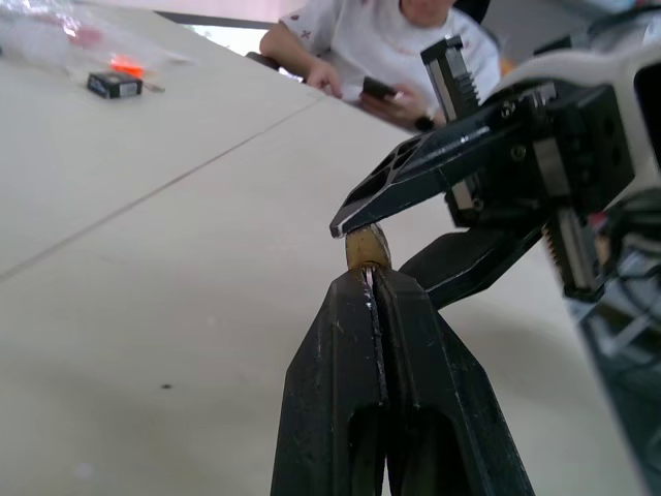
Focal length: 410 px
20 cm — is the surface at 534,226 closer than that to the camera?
Yep.
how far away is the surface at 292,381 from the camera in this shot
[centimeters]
6.4 cm.
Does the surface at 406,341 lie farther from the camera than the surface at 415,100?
Nope.
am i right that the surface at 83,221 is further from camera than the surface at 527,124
Yep.
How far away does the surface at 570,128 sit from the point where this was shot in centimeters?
12.5 cm.
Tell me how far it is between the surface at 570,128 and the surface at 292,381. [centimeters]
11.7 cm.
